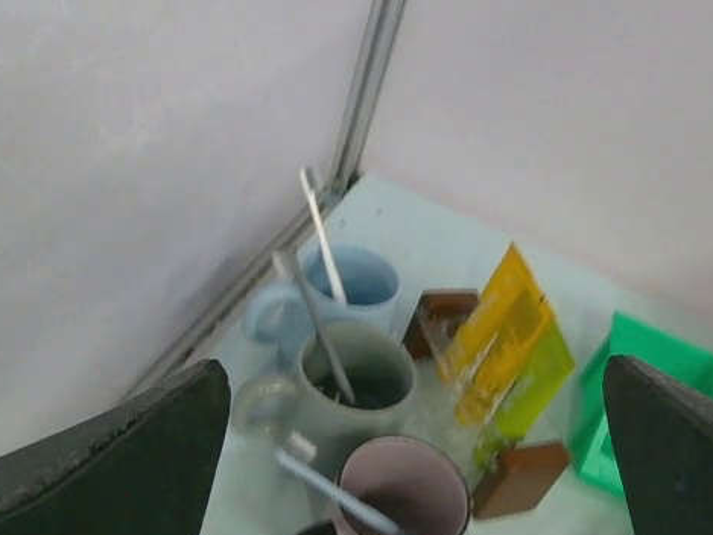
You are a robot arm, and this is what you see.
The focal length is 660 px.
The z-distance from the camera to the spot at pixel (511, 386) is 49.6 centimeters.
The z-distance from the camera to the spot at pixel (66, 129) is 37.2 centimeters.
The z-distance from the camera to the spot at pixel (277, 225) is 77.2 centimeters.
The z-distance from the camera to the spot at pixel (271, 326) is 55.8 centimeters.
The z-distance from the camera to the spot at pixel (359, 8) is 72.0 centimeters.
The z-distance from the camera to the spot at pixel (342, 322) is 52.0 centimeters.
